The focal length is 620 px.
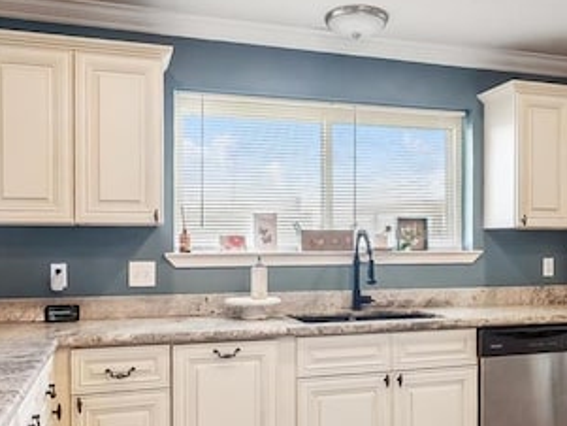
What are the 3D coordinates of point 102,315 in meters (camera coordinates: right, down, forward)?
(-0.88, 0.51, 3.08)

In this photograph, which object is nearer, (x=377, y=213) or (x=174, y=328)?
(x=174, y=328)

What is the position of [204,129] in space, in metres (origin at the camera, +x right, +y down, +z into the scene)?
(-0.42, -0.44, 3.39)

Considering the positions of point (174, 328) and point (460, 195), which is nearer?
point (174, 328)

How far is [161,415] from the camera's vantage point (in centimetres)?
255

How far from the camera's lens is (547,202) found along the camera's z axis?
350cm

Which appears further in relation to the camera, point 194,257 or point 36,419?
point 194,257

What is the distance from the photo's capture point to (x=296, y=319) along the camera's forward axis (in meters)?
3.18

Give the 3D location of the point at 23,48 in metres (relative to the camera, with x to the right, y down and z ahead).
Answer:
(-1.11, -0.70, 2.80)

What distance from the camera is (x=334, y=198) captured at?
11.7 ft

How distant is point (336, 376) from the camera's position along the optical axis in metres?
2.78

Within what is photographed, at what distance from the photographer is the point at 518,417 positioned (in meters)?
2.99

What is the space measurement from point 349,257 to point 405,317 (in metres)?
0.54

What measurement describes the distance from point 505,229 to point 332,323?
4.61 ft

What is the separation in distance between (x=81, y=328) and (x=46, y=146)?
2.68 feet

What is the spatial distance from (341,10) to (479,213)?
149 centimetres

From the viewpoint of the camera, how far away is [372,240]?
359 cm

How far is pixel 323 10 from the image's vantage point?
3.18 m

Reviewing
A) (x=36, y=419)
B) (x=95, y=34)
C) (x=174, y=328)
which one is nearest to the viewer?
(x=36, y=419)

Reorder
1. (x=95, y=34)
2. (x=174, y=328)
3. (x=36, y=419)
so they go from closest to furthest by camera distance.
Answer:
(x=36, y=419) → (x=174, y=328) → (x=95, y=34)

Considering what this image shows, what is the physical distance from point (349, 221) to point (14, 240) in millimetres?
1757

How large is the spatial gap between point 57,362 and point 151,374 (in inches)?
14.3

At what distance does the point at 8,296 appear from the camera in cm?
302
